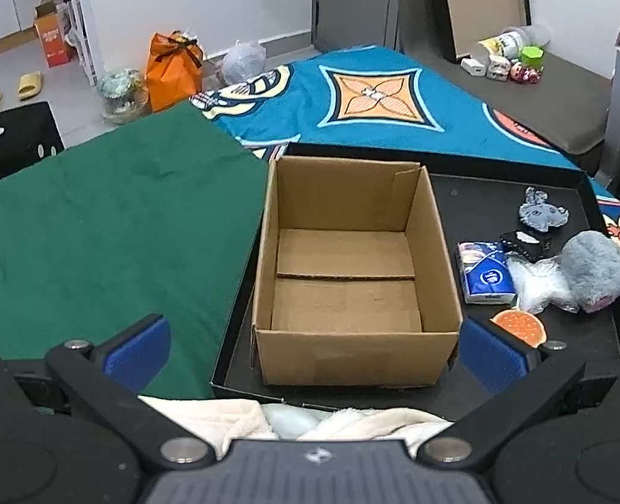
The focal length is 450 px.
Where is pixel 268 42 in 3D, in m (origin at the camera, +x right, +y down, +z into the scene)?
(-0.170, -0.835, 1.667)

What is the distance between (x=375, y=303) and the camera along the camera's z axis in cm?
42.3

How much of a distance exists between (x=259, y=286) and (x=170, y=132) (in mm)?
398

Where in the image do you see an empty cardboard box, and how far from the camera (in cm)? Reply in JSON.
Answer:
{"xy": [353, 272], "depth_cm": 44.3}

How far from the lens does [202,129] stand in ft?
2.069

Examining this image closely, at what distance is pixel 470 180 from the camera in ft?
1.782

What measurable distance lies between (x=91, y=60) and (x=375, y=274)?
1580mm

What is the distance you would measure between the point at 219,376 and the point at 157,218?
0.239 metres

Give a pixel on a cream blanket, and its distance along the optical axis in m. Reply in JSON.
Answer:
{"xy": [323, 418], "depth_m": 0.310}

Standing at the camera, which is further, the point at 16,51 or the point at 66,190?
the point at 16,51

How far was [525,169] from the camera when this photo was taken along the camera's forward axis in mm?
523

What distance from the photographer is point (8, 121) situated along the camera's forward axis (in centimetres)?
104.5

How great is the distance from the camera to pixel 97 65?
4.665 ft

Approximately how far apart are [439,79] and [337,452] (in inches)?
29.77

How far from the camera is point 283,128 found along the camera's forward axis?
2.054 ft

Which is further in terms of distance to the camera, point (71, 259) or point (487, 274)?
point (71, 259)

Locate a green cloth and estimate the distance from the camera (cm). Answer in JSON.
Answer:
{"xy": [39, 230], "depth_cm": 50.0}

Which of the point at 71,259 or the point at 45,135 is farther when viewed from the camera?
the point at 45,135

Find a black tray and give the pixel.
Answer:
(583, 339)

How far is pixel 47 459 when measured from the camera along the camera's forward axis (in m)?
0.053

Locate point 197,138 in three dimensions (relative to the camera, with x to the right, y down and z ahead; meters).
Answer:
(-0.162, -0.160, 0.617)
